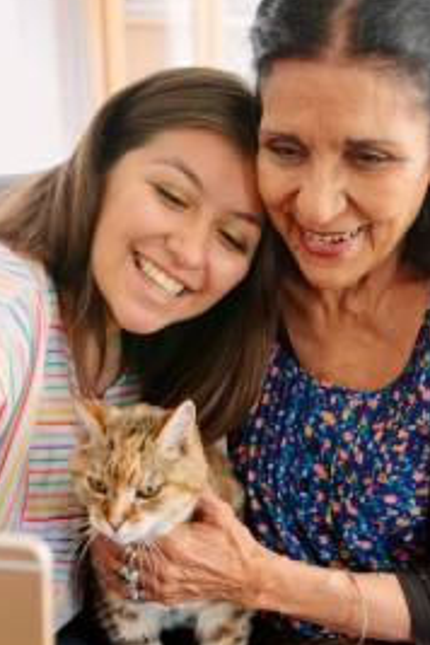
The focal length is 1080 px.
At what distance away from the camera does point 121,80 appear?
12.9ft

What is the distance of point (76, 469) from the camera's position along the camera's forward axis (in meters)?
1.16

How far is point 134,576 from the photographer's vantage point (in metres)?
1.16

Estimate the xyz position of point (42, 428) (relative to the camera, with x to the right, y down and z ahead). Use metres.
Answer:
(-0.18, 0.11, 1.13)

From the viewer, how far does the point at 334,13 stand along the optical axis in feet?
3.51

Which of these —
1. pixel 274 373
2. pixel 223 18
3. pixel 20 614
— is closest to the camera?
pixel 20 614

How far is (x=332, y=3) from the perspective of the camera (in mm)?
1074

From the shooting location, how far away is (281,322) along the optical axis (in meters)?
1.28

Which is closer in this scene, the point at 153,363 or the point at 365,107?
the point at 365,107

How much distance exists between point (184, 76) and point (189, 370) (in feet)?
1.10

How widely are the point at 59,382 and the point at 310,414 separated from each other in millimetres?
288

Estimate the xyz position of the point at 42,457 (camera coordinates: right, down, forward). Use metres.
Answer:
(-0.18, 0.14, 1.13)

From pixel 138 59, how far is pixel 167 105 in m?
2.88

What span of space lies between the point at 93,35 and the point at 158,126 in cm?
285

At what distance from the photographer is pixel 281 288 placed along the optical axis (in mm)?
1278

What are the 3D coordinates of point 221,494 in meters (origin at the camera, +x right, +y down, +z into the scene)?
(0.01, 0.20, 1.26)

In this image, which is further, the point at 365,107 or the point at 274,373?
the point at 274,373

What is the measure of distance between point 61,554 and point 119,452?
0.16 metres

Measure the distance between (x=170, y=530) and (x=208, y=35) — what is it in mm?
3109

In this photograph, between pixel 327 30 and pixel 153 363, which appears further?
pixel 153 363

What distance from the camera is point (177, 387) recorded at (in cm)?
131

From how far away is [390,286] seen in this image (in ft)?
4.08

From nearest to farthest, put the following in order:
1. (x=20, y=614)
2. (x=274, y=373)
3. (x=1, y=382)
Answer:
1. (x=20, y=614)
2. (x=1, y=382)
3. (x=274, y=373)
